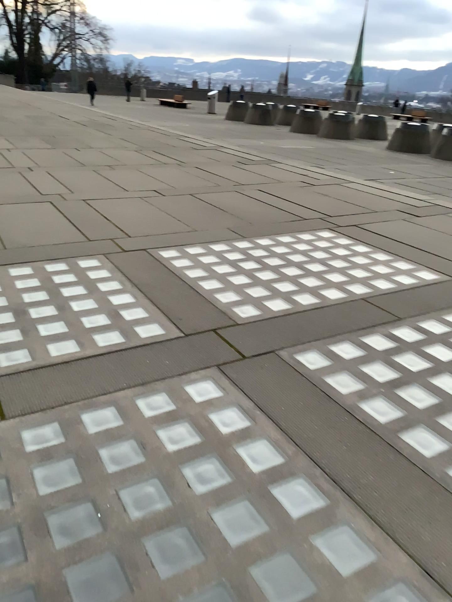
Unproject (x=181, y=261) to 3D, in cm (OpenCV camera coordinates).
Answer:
(-39, -30, 444)

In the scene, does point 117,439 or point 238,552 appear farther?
point 117,439

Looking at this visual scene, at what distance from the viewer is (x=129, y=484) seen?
199 cm

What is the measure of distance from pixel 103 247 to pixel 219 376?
2.36 metres

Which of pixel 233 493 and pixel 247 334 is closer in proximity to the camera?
pixel 233 493

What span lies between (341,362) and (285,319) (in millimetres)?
596

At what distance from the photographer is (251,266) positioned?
175 inches

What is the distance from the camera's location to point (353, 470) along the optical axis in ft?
6.97

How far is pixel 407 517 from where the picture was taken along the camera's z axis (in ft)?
6.26

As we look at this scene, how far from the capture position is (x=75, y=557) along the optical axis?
5.46 ft

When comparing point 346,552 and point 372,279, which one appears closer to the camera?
point 346,552

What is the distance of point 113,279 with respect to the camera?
394 cm

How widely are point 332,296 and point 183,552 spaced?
2.54 meters

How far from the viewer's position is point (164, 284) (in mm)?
3918

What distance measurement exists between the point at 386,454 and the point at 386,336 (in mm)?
1243

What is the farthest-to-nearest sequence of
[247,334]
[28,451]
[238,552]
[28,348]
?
[247,334] > [28,348] > [28,451] > [238,552]

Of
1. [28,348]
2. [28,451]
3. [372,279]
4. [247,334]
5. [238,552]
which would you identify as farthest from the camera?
[372,279]

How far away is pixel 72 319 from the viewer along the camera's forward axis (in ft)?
10.8

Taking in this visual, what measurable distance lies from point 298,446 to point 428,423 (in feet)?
2.30

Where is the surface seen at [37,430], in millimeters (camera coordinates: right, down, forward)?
(-843, 612, 2258)

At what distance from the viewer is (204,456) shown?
2164mm

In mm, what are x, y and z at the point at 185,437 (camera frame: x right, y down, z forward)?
(-177, 649, 2279)

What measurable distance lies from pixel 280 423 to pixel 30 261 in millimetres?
2764
